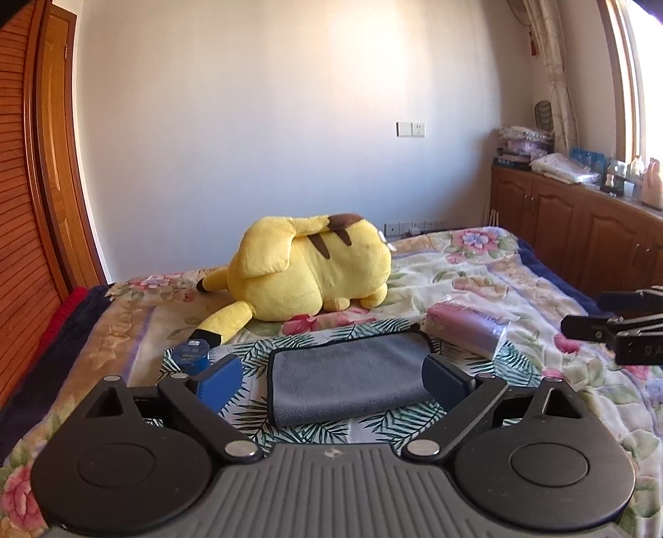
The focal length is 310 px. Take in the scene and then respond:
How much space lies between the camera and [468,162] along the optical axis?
1644mm

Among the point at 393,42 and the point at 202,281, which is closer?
the point at 202,281

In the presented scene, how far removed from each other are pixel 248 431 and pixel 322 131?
1465 millimetres

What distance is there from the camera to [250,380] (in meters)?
0.49

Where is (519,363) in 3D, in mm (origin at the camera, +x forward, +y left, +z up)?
(474, -334, -140)

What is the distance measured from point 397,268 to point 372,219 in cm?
89.5

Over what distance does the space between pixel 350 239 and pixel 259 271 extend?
214 millimetres

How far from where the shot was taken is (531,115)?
1.53m

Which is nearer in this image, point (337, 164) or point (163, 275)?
point (163, 275)

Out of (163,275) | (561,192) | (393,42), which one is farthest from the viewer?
(393,42)

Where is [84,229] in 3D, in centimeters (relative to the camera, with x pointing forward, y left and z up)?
(127.6, 138.9, 32.2)

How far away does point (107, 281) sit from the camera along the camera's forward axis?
4.941 feet

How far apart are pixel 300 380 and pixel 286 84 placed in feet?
4.75

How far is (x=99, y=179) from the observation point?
1.28 metres

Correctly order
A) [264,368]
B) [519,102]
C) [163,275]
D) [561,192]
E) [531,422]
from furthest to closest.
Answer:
[519,102] → [561,192] → [163,275] → [264,368] → [531,422]

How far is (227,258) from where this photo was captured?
166.6 centimetres

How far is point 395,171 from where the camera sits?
5.283 ft

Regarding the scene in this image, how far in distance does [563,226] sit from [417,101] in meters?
1.02

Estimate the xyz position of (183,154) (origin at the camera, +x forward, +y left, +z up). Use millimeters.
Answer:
(1357, 780, 686)

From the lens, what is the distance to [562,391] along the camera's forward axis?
75mm

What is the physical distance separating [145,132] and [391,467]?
1.77m

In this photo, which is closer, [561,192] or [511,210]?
[561,192]

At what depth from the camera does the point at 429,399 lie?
42.4 centimetres
